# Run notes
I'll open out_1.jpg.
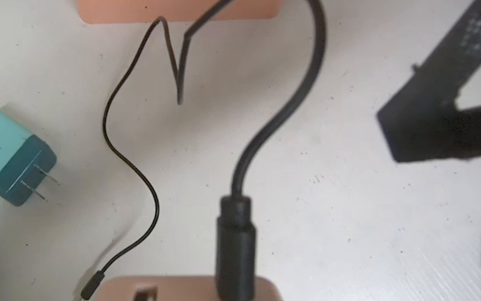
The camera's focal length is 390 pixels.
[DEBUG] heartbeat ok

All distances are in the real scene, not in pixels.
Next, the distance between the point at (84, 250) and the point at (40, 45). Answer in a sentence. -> The direct distance between the point at (84, 250) and the point at (40, 45) works out to 14.7 cm.
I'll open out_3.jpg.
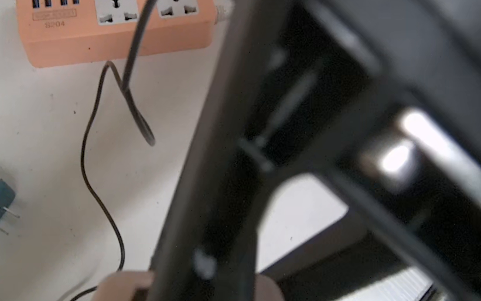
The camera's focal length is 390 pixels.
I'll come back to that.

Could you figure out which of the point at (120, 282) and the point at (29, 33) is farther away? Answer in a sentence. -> Between the point at (120, 282) and the point at (29, 33), the object deeper in the scene is the point at (29, 33).
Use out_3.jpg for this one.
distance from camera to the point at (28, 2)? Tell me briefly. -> The point at (28, 2) sits 29.8 cm from the camera.
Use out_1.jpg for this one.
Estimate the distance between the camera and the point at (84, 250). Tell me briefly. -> The depth at the point at (84, 250) is 23.8 cm.
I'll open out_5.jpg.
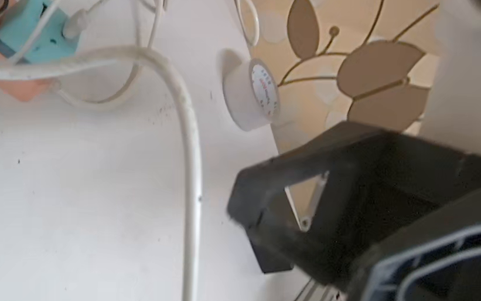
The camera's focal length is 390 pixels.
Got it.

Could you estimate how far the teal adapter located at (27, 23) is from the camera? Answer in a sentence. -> The teal adapter located at (27, 23) sits 24.7 cm from the camera.
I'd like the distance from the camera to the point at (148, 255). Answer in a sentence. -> The camera is separated from the point at (148, 255) by 36.9 cm.
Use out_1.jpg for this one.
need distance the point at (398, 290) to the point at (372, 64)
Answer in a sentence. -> Between the point at (398, 290) and the point at (372, 64), the distance is 15.9 cm.
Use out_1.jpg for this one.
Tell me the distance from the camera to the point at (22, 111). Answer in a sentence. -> The distance between the camera and the point at (22, 111) comes out to 26.0 cm.
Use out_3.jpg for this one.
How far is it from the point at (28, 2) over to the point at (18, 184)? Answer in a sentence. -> The point at (28, 2) and the point at (18, 184) are 13.6 cm apart.
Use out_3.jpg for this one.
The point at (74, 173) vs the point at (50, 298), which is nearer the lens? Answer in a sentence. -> Measured from the camera, the closer of the point at (74, 173) and the point at (50, 298) is the point at (50, 298).
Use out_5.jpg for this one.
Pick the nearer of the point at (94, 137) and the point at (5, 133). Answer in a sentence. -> Of the point at (94, 137) and the point at (5, 133), nearest the camera position is the point at (5, 133).
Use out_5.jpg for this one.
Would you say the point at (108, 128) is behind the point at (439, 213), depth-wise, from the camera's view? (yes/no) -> Yes
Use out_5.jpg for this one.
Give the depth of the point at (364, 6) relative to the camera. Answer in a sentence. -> From where the picture was taken, the point at (364, 6) is about 69.7 cm away.
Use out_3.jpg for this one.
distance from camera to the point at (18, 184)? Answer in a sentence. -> Measured from the camera, the point at (18, 184) is 26.9 cm away.
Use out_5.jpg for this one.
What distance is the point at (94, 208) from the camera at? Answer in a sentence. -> The point at (94, 208) has a depth from the camera of 32.7 cm.
